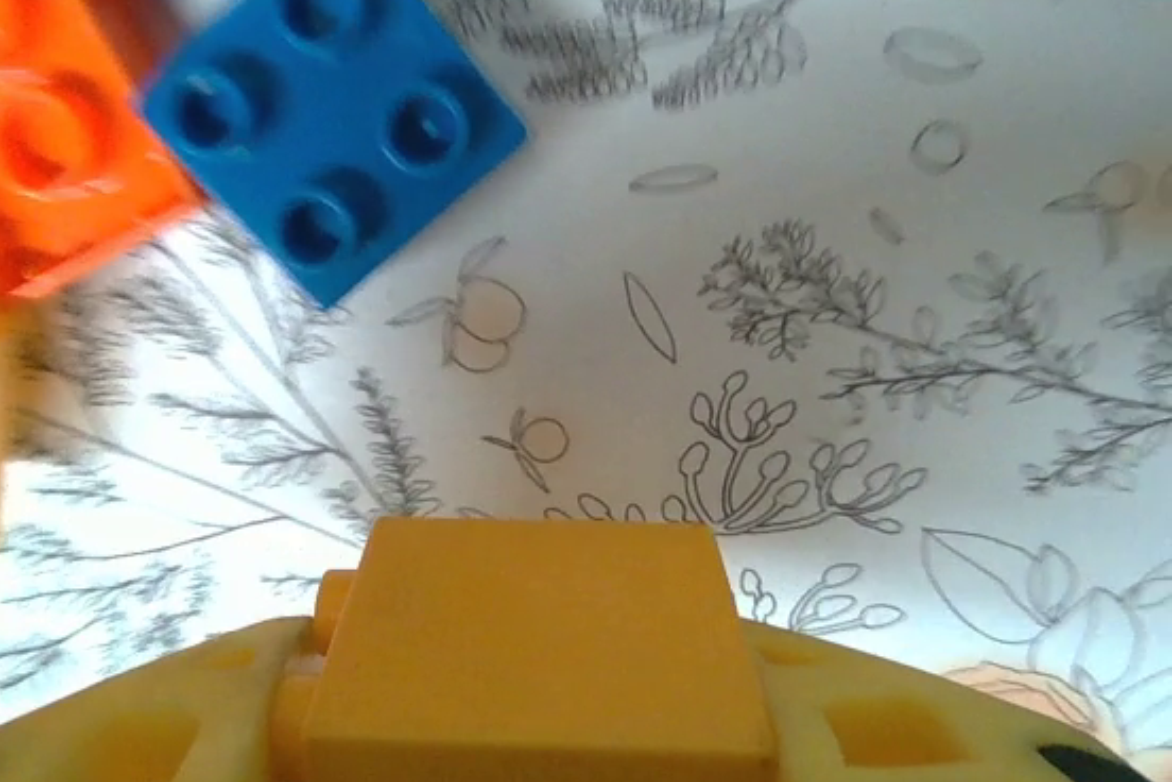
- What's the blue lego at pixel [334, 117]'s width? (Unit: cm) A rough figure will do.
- About 3 cm.
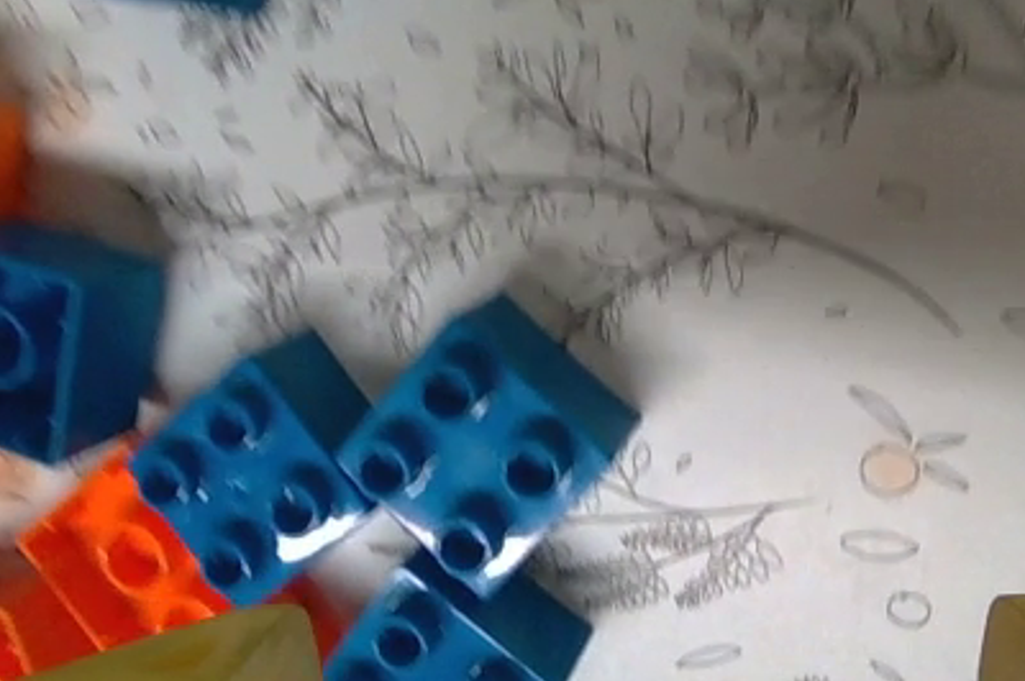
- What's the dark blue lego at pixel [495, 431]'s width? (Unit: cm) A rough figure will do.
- About 4 cm.
